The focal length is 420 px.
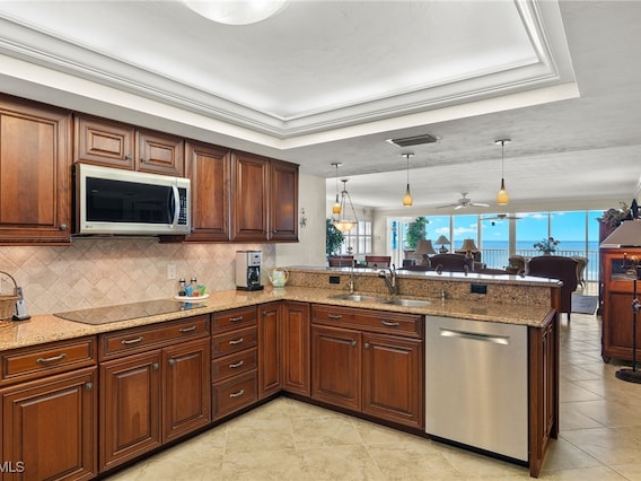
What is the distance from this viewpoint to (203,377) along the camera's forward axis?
289 cm

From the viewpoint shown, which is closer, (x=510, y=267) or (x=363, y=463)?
(x=363, y=463)

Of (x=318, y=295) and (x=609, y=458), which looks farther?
(x=318, y=295)

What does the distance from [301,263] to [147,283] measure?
2.04 metres

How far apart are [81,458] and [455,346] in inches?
89.3

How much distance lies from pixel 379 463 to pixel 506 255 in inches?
437

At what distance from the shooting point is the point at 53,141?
2.41 meters

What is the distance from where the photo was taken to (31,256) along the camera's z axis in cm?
258

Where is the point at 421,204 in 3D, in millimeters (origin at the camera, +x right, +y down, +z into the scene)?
(3030, -1070, 12606)

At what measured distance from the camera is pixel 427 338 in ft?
9.23

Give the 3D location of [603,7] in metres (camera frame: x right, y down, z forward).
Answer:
(1.06, -0.87, 1.59)

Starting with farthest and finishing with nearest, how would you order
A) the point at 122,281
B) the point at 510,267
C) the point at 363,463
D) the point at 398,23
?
1. the point at 510,267
2. the point at 122,281
3. the point at 363,463
4. the point at 398,23

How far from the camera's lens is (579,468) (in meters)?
2.54

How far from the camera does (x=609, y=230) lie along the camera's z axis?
221 inches

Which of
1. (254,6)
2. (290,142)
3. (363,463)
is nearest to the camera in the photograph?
(254,6)

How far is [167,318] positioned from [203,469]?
0.93 meters

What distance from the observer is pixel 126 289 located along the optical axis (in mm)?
3099

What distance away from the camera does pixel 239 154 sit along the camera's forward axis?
3.67m

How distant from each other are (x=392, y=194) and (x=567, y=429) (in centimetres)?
735

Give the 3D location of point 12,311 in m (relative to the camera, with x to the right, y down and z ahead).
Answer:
(-1.80, 0.41, 2.37)

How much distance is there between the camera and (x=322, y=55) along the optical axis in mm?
2492

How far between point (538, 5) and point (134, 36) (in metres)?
1.96

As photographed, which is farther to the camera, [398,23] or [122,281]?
[122,281]
